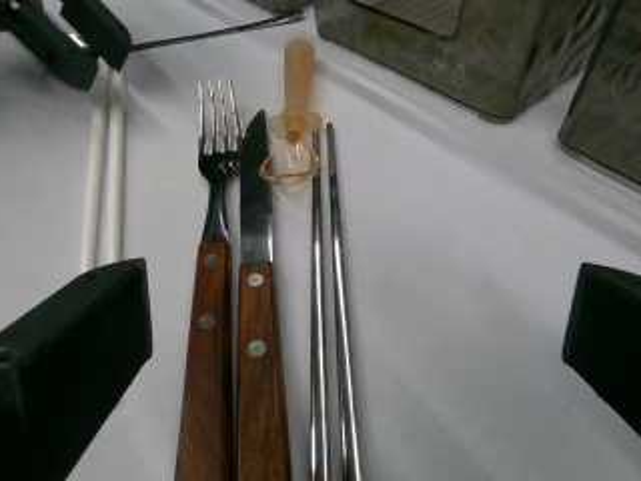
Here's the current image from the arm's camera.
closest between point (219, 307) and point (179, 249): point (219, 307)
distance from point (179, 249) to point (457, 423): 0.124 metres
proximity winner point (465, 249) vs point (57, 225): point (465, 249)
